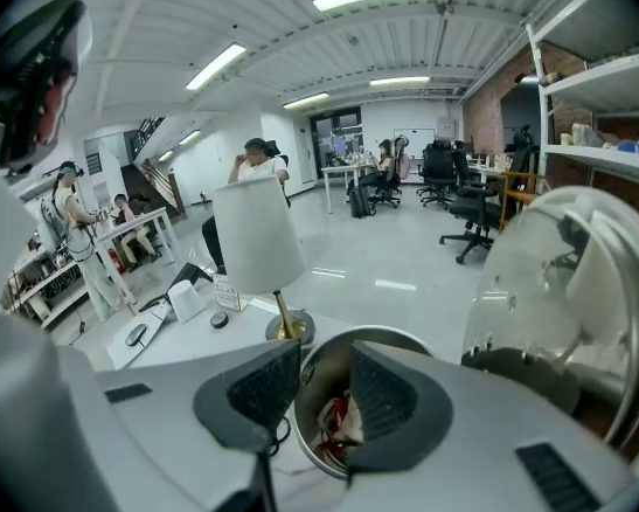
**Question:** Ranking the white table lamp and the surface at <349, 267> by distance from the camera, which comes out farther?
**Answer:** It would be the surface at <349, 267>.

